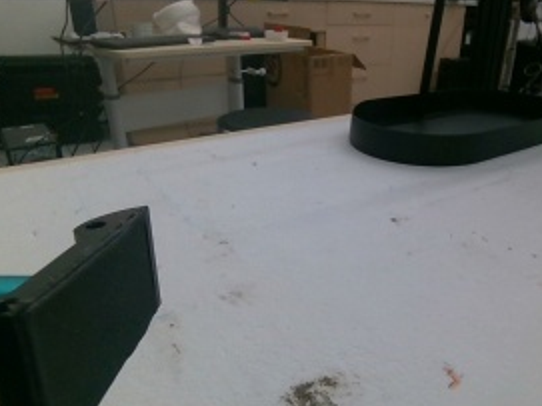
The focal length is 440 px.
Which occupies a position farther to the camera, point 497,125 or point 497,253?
point 497,125

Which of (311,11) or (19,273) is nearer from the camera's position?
(19,273)

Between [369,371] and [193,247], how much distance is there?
5.35 inches

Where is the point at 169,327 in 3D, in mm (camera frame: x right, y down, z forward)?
(-46, 56, 203)

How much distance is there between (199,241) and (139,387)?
113mm

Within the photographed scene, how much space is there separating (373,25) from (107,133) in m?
1.741

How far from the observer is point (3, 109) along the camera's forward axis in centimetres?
234.2

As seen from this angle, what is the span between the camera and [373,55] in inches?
111.09

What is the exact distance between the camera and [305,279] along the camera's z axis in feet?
0.764

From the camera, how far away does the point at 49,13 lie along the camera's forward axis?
108.91 inches

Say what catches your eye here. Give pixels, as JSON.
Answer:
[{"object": "tray", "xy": [461, 133]}]

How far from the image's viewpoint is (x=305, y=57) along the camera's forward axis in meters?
2.282

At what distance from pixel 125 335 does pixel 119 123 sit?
1850 mm

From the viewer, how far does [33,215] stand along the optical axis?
317 mm

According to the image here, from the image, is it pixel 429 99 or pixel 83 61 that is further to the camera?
pixel 83 61

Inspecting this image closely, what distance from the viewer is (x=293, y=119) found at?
1.351 m

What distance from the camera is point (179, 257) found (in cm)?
25.8

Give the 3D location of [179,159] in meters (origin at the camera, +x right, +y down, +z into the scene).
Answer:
(-0.085, -0.041, 0.420)
